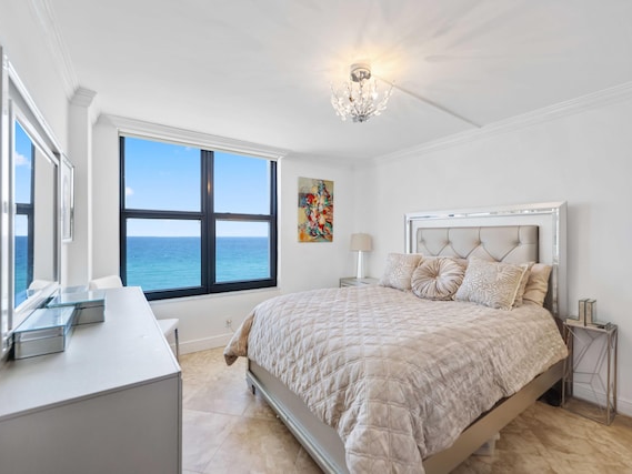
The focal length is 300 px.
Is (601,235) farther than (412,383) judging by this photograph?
Yes

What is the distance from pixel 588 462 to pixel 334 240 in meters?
3.27

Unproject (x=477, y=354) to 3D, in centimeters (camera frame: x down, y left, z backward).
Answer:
(64, -88, -164)

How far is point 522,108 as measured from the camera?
2554 mm

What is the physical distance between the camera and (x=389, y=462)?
3.84 ft

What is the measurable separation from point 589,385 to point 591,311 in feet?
2.19

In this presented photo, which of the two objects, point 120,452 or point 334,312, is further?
point 334,312

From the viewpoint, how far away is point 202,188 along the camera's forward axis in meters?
3.50

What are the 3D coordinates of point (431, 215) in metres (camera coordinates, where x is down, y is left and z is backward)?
(-0.24, -1.34, -3.48)

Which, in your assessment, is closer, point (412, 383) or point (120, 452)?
point (120, 452)

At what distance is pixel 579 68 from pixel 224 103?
253 centimetres

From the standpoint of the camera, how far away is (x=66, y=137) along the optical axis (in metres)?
2.18

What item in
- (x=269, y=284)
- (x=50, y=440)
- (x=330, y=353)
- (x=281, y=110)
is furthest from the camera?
(x=269, y=284)

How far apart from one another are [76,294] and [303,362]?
129 cm

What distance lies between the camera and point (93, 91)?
2.27m

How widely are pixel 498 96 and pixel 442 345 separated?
1.98 meters

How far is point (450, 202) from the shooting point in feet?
11.0

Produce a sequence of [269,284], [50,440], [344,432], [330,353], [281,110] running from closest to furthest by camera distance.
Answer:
[50,440]
[344,432]
[330,353]
[281,110]
[269,284]

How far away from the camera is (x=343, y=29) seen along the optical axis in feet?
5.12

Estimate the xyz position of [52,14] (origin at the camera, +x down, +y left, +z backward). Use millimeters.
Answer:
(-1118, 1326, -1482)

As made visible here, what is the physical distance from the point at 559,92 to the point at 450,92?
2.68 feet

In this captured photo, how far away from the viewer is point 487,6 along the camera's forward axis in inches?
55.2

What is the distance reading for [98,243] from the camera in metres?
2.83
